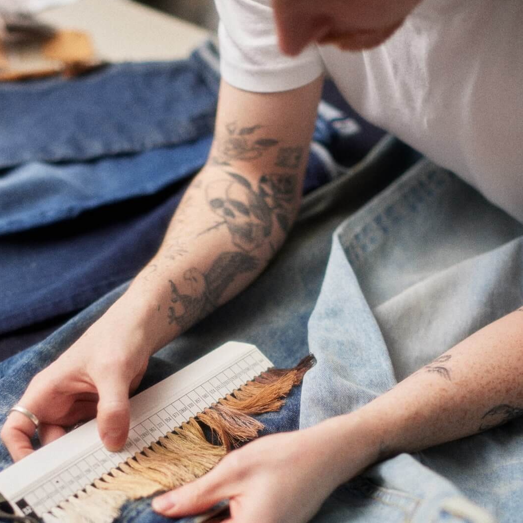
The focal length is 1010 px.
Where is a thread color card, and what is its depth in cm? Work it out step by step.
Location: (146, 429)
Edge pixels: (9, 500), (259, 351)
Span in pixels = √((259 - 9)² + (500 - 351)²) = 291 px
Physical span ≈ 25.0 cm
Depth = focal length × physical span / span in pixels = 1010 × 25.0 / 291 = 86.8 cm
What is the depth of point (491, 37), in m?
0.897
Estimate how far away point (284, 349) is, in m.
0.985
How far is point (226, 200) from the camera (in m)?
1.040
